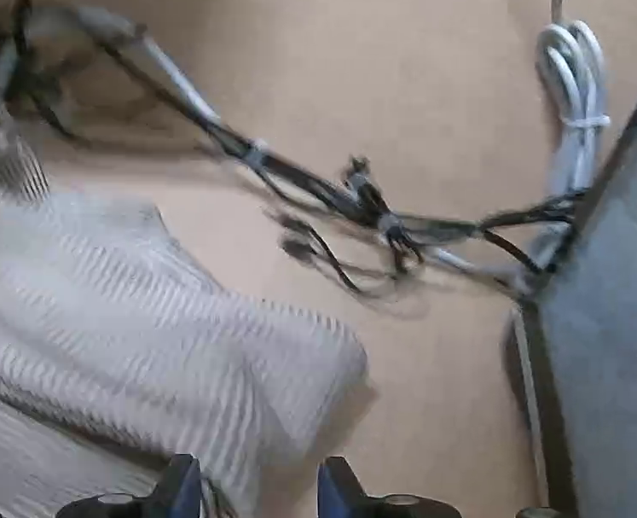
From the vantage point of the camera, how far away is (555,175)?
42.5cm

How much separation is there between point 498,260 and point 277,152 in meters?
0.178

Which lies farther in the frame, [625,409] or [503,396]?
[503,396]

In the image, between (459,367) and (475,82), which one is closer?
(459,367)

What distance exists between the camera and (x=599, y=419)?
0.261 meters

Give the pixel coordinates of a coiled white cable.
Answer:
(576, 84)

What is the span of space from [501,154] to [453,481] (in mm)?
247

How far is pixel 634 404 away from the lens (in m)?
0.240

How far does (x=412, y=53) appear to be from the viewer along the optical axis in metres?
0.419

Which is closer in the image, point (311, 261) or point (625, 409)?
point (625, 409)

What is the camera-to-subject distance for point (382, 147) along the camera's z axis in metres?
0.450

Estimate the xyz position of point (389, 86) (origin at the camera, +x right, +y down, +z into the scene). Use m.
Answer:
(0.050, -0.119, 0.431)

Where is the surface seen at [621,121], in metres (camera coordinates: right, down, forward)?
(0.205, -0.096, 0.393)

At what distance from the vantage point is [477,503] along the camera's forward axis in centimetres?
27.2

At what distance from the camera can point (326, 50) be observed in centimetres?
42.6

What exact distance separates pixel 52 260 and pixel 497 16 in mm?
320

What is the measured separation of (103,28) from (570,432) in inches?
14.17

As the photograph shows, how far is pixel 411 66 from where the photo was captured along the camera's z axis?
0.423 m
